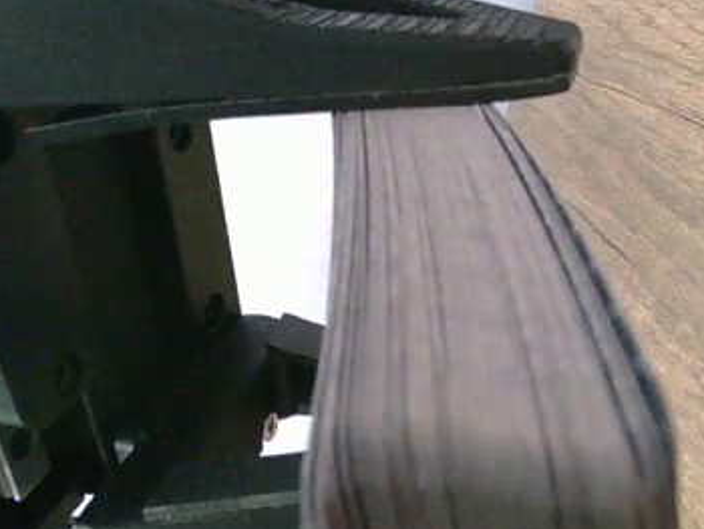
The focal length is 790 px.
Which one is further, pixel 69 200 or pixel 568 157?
pixel 568 157

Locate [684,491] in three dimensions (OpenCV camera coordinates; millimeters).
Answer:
(122, 83, 281)

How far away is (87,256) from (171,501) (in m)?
0.043

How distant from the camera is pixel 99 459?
0.133m

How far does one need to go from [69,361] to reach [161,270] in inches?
1.31

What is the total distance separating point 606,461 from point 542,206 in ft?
0.092

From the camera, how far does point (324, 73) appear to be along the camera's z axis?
92mm

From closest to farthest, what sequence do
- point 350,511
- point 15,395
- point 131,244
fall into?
point 350,511, point 15,395, point 131,244

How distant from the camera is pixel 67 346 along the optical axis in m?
0.121

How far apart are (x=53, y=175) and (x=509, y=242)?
0.083 metres

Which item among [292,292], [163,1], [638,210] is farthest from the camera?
[292,292]

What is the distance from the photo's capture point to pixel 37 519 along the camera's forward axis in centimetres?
13.3

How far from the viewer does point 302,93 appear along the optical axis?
0.092 metres

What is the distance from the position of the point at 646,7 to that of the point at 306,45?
301 millimetres

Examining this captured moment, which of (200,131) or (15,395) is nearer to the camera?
(15,395)

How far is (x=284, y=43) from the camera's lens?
91 millimetres

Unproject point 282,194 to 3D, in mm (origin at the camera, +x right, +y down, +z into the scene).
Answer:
(-50, -50, 572)

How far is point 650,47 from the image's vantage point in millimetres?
337

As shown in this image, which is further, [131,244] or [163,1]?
[131,244]

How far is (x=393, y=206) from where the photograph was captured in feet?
0.227

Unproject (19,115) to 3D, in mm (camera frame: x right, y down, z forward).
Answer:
(-45, -20, 106)

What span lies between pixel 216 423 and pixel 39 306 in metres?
0.041

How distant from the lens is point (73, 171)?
12.5cm
